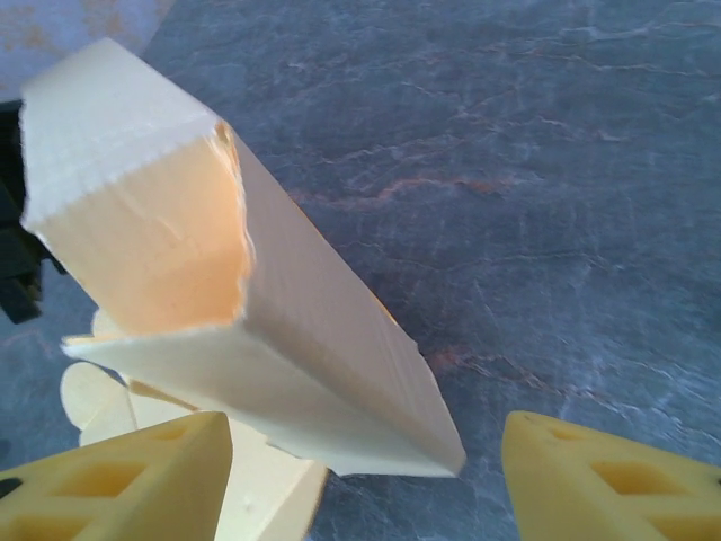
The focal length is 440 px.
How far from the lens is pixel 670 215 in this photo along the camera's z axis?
0.650 feet

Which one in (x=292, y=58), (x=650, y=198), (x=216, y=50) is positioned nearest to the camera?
(x=650, y=198)

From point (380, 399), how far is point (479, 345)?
0.15 metres

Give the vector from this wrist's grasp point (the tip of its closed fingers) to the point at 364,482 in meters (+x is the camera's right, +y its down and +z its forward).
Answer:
(-0.001, 0.080, 0.140)

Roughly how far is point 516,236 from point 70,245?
0.668ft

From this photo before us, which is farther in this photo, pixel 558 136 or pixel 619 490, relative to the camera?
pixel 558 136

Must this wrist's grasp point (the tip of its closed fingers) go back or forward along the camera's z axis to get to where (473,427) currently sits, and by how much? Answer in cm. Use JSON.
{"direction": "forward", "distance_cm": 12.1}

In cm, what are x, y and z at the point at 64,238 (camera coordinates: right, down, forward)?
(-5.3, -0.5, 7.7)

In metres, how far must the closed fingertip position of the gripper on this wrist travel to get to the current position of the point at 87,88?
0.13

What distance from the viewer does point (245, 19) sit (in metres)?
0.44

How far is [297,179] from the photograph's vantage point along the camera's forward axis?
0.33 meters

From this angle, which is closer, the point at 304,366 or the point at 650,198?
the point at 304,366

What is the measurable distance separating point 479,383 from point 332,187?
0.17 meters

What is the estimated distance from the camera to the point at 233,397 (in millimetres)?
82

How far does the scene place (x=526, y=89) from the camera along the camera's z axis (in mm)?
255

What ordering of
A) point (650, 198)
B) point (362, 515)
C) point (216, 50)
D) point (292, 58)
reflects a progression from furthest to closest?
point (216, 50) → point (292, 58) → point (362, 515) → point (650, 198)

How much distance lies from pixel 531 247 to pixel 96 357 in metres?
0.20

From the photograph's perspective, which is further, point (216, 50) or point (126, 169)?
point (216, 50)

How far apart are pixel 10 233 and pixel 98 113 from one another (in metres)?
0.08

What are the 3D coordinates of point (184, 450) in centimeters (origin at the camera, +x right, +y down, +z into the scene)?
(-3.0, 3.1, 7.4)

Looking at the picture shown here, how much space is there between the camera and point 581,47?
245mm

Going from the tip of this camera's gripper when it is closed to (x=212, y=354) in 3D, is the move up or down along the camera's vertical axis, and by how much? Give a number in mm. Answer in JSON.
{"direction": "up", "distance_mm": 22}

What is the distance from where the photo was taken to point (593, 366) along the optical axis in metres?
0.20

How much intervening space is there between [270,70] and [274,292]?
0.38 metres

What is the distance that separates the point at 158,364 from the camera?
0.236 ft

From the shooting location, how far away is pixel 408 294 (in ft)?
0.83

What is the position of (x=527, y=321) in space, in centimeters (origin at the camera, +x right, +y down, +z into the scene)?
(8.0, 2.7, 21.6)
